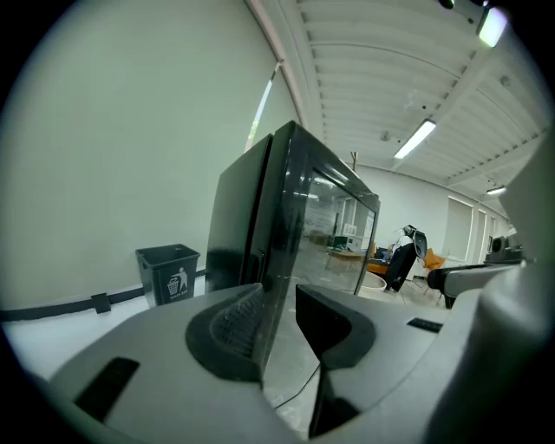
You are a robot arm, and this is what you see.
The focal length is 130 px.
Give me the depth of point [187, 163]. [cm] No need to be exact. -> It's 57 cm away.
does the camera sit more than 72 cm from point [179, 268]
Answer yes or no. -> No.
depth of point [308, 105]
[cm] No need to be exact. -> Roughly 159 cm from the viewpoint.
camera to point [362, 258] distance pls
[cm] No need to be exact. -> 32 cm or so.
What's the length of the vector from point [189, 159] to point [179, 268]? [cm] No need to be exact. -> My estimate is 54 cm.
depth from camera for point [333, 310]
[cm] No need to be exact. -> 6 cm.
